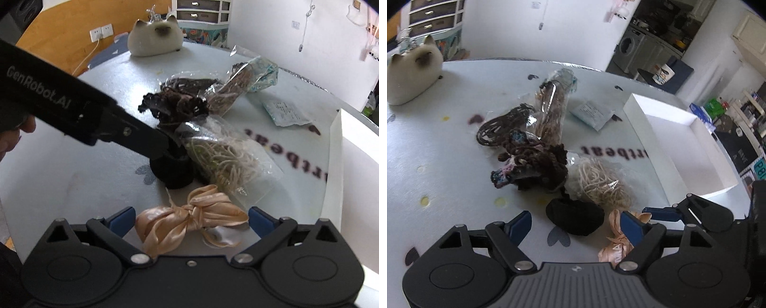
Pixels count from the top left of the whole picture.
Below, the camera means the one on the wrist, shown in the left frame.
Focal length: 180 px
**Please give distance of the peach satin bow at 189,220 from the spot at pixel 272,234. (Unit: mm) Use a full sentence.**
Going straight from the peach satin bow at 189,220 to the spot at pixel 272,234 covers 84 millimetres.

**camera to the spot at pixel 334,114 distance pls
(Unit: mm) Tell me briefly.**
The depth of the spot at pixel 334,114 is 303 millimetres.

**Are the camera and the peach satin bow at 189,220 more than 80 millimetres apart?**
yep

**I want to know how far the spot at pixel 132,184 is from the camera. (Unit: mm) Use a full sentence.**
From where the picture was taken, the spot at pixel 132,184 is about 195 millimetres away.

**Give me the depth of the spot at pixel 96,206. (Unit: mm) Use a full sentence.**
The spot at pixel 96,206 appears at a camera distance of 177 millimetres.

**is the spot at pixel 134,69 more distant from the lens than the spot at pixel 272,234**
yep

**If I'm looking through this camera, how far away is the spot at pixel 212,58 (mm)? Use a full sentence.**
The picture puts the spot at pixel 212,58 at a depth of 424 millimetres.

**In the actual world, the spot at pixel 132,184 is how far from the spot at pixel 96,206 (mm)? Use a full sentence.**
Taking depth into account, the spot at pixel 132,184 and the spot at pixel 96,206 are 51 millimetres apart.

